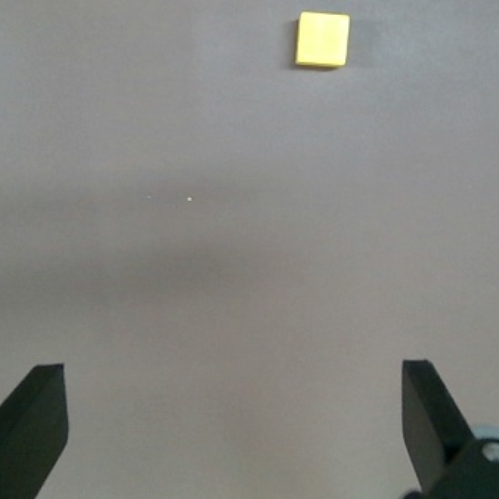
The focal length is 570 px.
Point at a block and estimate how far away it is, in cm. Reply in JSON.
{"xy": [321, 39], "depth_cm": 57.6}
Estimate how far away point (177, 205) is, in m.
0.642
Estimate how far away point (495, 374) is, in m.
0.660
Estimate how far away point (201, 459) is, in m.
0.680
